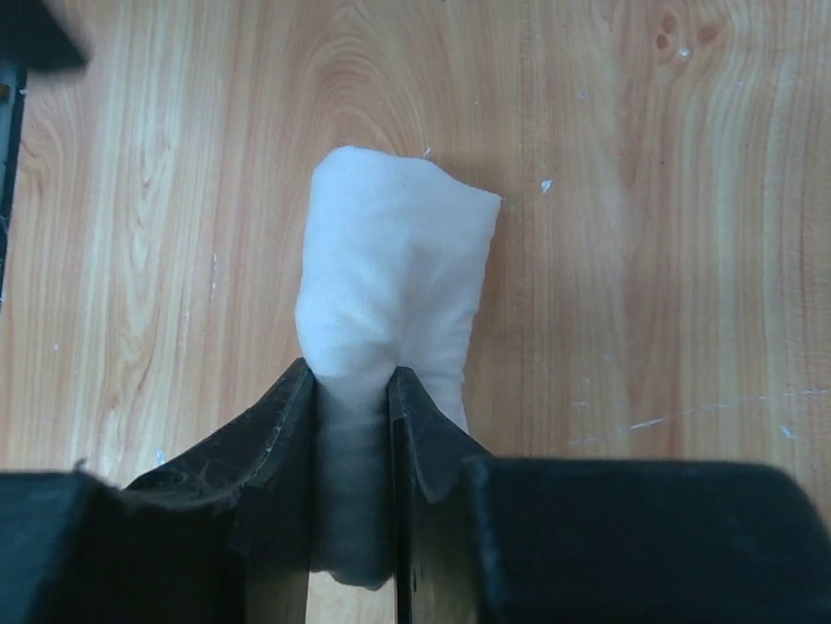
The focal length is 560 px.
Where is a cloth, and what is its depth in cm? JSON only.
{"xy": [401, 224], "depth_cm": 13.6}
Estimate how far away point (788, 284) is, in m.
0.140
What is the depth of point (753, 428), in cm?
13.9
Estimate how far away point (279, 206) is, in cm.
20.0
